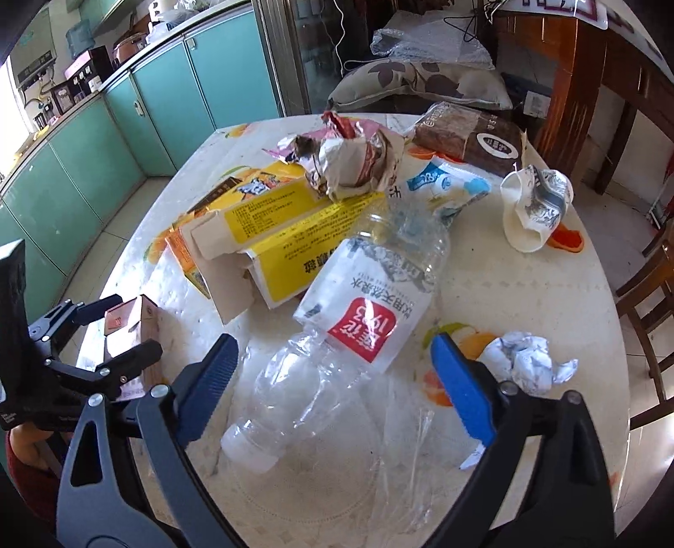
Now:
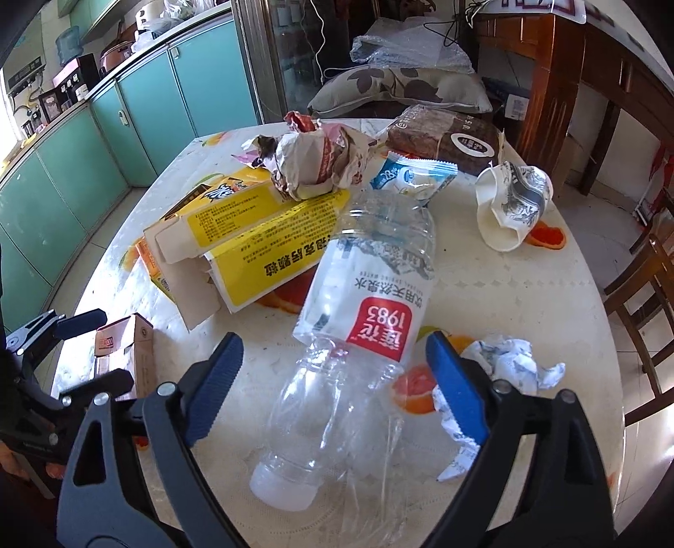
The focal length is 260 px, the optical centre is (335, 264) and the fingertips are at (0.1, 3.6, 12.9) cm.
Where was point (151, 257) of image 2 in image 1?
[183, 252]
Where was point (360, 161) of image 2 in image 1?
[396, 164]
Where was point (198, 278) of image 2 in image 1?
[234, 273]
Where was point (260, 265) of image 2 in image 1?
[300, 262]
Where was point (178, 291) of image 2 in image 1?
[214, 285]
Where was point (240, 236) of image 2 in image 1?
[281, 234]
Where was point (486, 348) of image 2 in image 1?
[506, 345]
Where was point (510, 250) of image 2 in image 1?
[533, 251]
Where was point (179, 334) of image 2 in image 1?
[212, 327]
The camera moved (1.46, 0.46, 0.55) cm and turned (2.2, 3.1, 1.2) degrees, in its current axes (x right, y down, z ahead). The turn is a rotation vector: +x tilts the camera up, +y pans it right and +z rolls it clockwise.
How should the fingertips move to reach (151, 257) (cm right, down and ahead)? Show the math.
Same point in image 1: (183, 252)
Lens distortion: too large to triangulate
Depth ~ 15.5 cm
Right of the camera ~ -13.5 cm
Down from the camera ~ -0.5 cm
Offset = (right, down, depth) - fingertips = (-13.5, -0.5, 15.5) - (0.1, 3.6, 12.9) = (-13.6, -4.1, 2.6) cm
Would closing now pinch that exact spot? no
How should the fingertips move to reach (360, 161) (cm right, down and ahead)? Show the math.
Same point in image 1: (396, 164)
Lens distortion: too large to triangulate
Depth ~ 16.4 cm
Right of the camera ~ 1.7 cm
Down from the camera ~ -6.9 cm
Offset = (right, down, depth) - fingertips = (1.7, -6.9, 16.4) - (0.1, 3.6, 12.9) = (1.6, -10.5, 3.5) cm
Would closing now pinch that exact spot? no
